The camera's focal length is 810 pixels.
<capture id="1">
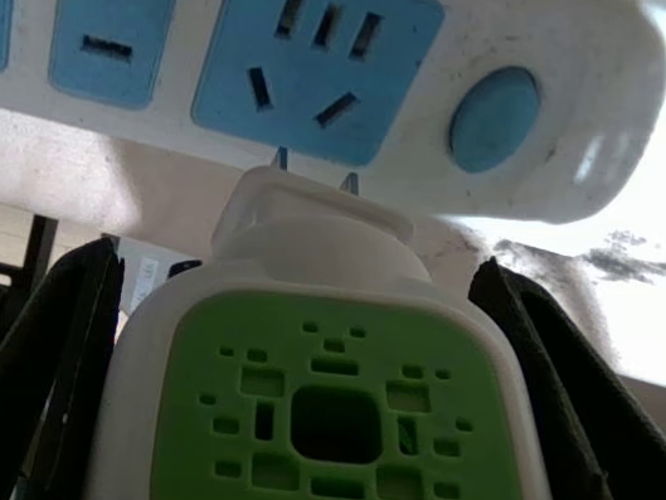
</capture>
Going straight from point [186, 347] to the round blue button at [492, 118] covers ten centimetres.
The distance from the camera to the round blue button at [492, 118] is sixteen centimetres.
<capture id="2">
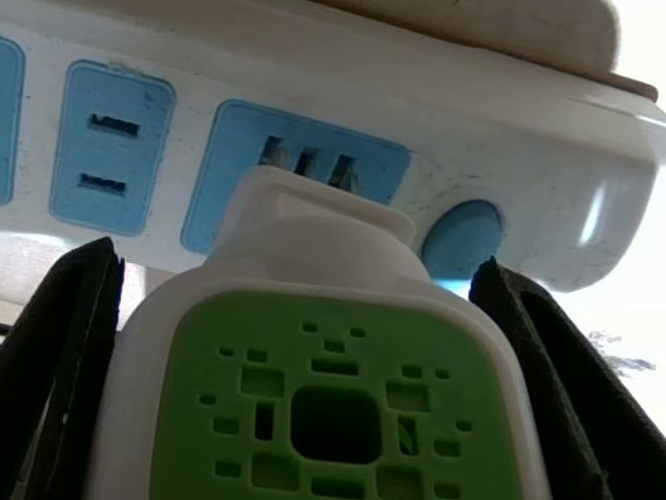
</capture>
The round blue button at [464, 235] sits seventeen centimetres from the camera.
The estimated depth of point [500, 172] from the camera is seventeen centimetres.
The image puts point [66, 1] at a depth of fourteen centimetres.
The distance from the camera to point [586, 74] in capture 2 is eighteen centimetres.
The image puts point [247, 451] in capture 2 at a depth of eight centimetres.
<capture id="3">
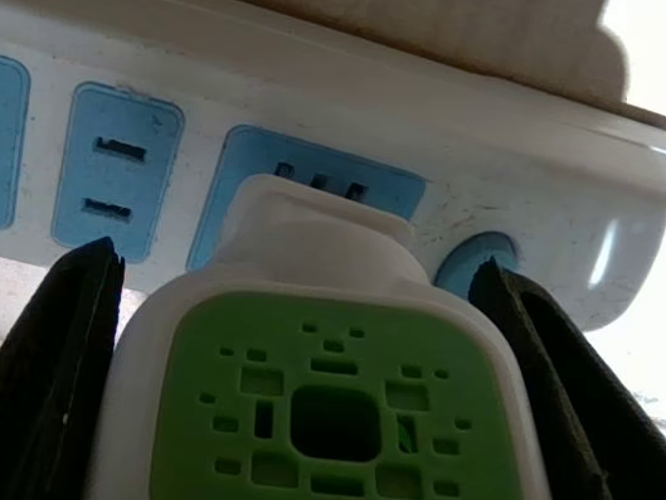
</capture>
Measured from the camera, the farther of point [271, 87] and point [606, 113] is point [606, 113].
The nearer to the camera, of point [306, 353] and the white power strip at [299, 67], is point [306, 353].
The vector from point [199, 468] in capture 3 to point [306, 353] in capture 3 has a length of two centimetres.
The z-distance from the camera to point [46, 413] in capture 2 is eight centimetres.
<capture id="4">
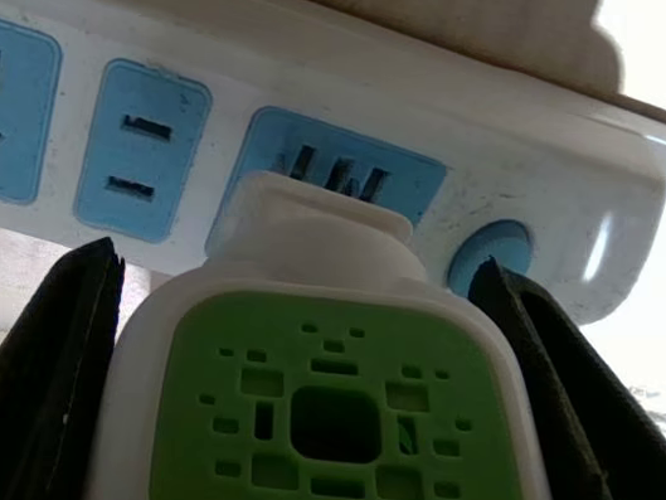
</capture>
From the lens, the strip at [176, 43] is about fourteen centimetres away.
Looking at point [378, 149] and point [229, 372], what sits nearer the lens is point [229, 372].
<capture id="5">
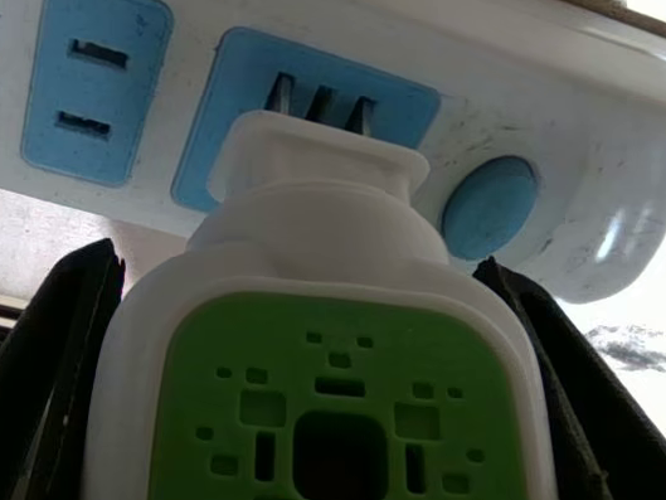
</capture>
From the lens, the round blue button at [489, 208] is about fifteen centimetres away.
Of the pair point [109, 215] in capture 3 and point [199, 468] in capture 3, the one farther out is point [109, 215] in capture 3.
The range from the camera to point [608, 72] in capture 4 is seventeen centimetres.
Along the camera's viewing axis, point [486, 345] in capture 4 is ten centimetres out.
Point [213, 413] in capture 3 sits nine centimetres from the camera.
